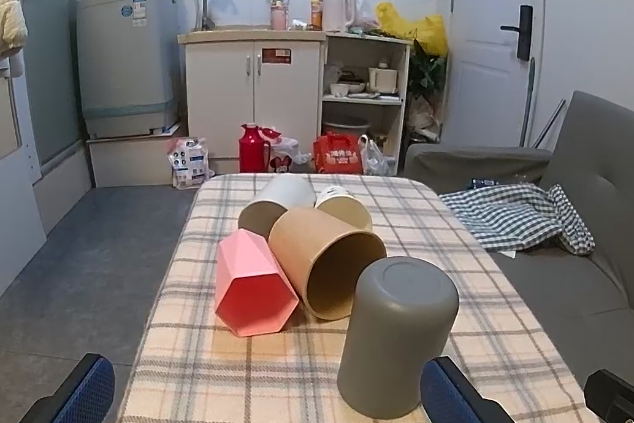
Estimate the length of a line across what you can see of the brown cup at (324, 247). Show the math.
True span ≈ 7.3 cm
Opposite edges: (298, 291), (341, 220)
Apparent span = √((341 - 298)² + (291 - 220)²) = 83 px
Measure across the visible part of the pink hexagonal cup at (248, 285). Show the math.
True span ≈ 6.1 cm
Opposite edges: (214, 305), (280, 268)
Apparent span = √((280 - 214)² + (305 - 268)²) = 76 px
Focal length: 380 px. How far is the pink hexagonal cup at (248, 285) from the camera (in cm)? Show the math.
Distance from the camera = focal length × true span / apparent span = 380 × 6.1 / 76 = 30.5 cm
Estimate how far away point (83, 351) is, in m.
0.96
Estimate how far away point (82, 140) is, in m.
1.86
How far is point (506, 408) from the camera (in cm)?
24.1
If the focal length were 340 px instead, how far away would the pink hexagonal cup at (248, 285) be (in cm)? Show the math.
Distance from the camera = focal length × true span / apparent span = 340 × 6.1 / 76 = 27.3 cm
